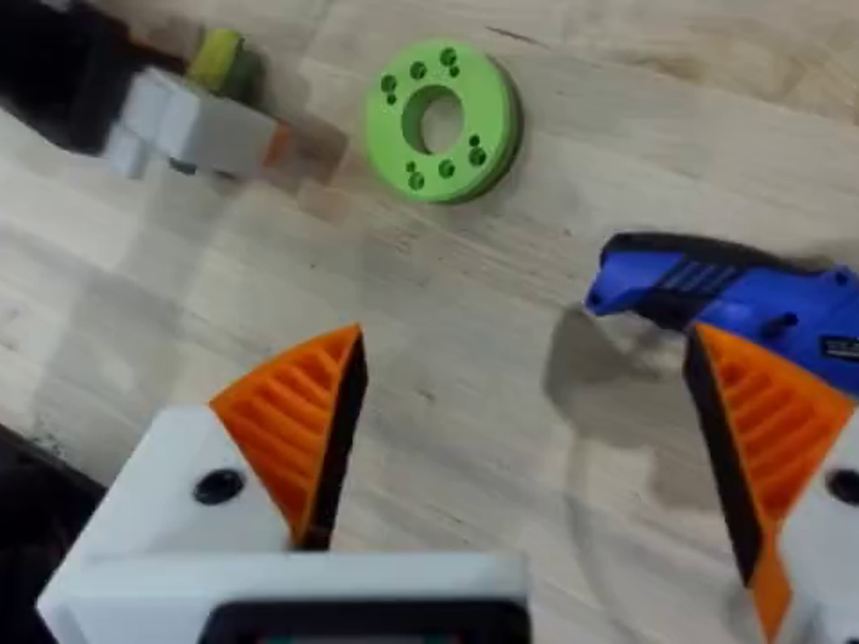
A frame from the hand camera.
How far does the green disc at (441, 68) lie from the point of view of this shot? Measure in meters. 0.357m
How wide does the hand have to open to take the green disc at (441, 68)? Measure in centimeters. 8.9cm
